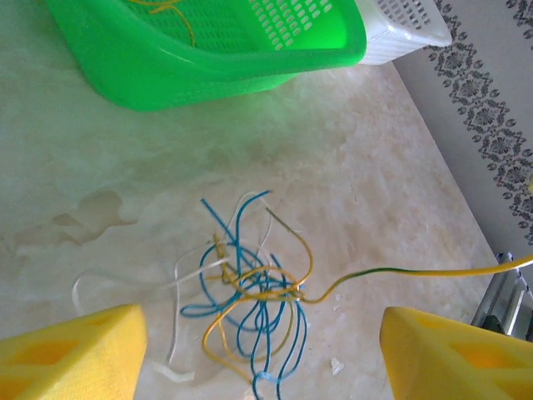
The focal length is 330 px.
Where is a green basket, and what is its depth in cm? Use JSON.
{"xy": [134, 50], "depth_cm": 14.2}
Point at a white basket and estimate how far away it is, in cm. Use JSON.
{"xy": [400, 27], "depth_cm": 34.4}
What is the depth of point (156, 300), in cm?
19.8
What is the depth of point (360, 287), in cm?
31.8
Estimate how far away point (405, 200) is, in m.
0.442
